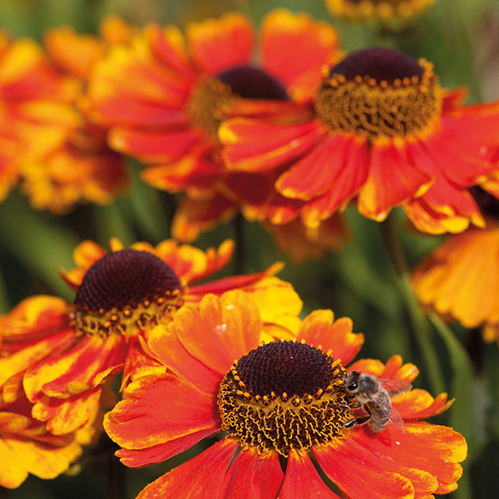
Is the orange flower @ (202, 94) less than 500 mm away from where the picture was taken? Write 1 for yes and 0 for no. 1
Depth of the orange petal @ (420, 450) from the viewer? 143 mm
Quick one: depth of point (345, 73)? 189 mm
depth from camera for point (481, 285) 187 mm
What's the range from the camera to point (210, 128)? 224 mm
Would you say point (249, 149) sits under 440 mm away from the camera? Write 1 for yes and 0 for no. 1
